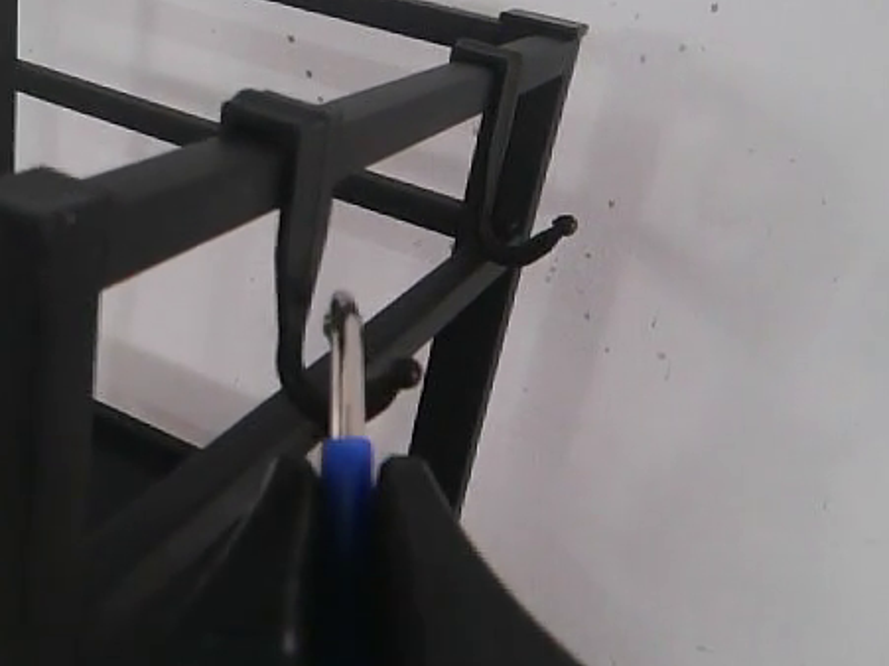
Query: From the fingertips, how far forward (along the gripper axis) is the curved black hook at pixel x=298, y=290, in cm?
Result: About 3.9 cm.
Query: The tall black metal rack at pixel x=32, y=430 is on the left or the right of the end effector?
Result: Left.
